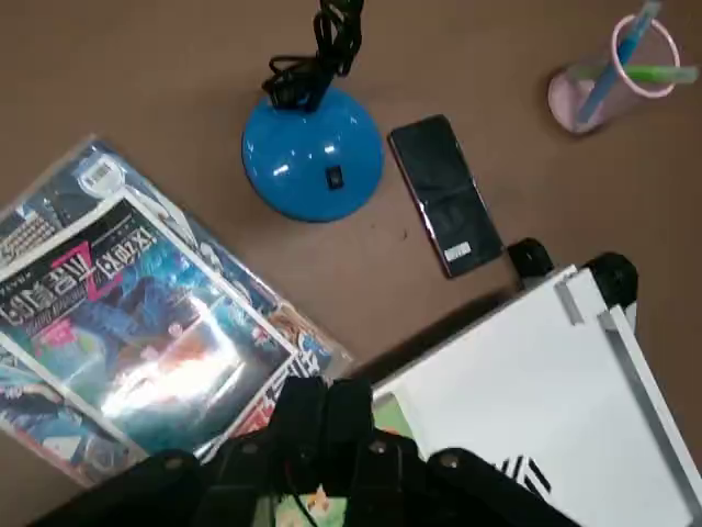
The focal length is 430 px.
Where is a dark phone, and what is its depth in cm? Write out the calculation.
Pixel: (462, 231)
Edges: (414, 123), (477, 266)
Apparent size = sqrt((477 - 414)^2 + (266 - 123)^2) = 156 px
True size ≈ 16.6 cm
Depth = focal length * true size / apparent size = 430 * 16.6 / 156 = 45.8 cm
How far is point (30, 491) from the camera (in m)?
0.325
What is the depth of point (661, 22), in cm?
58.4
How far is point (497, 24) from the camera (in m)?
0.503
